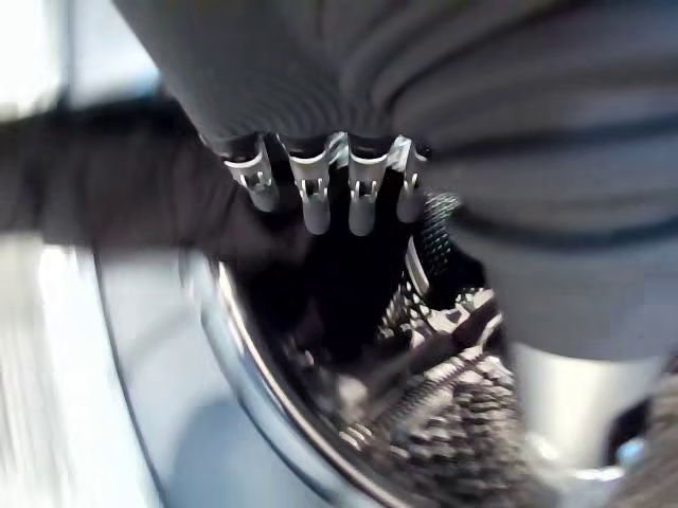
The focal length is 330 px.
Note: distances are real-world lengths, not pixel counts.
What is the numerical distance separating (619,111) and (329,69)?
0.164ft

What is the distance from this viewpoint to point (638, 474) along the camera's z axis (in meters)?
0.161

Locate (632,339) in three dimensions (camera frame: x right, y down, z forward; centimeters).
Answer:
(5.8, 1.3, 6.7)

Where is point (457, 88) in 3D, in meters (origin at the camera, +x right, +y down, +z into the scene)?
(0.019, -0.032, 0.058)

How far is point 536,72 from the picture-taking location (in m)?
0.051

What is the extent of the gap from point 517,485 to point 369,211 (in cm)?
14.9

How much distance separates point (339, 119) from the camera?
3.12 inches

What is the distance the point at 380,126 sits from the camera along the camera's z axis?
0.255 feet

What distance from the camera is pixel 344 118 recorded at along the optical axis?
7.9 centimetres

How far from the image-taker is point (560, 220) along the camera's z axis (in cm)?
6.1

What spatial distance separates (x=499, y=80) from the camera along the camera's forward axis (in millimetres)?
54

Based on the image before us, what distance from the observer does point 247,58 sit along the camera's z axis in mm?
66

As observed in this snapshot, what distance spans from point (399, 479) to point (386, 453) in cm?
1.3

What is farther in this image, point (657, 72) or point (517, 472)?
point (517, 472)

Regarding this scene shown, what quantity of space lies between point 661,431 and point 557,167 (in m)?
0.189

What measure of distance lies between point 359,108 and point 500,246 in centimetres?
4.3

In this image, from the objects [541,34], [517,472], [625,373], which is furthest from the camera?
[517,472]

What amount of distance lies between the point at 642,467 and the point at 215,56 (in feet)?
0.789

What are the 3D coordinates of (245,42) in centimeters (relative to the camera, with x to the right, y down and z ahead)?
(-1.9, -4.3, 6.3)

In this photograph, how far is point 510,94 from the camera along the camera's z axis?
0.055 metres

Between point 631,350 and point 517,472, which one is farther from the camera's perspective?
point 517,472

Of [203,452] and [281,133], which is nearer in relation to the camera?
[281,133]

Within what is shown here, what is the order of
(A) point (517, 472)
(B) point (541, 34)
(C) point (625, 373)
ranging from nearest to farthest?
(B) point (541, 34) < (C) point (625, 373) < (A) point (517, 472)
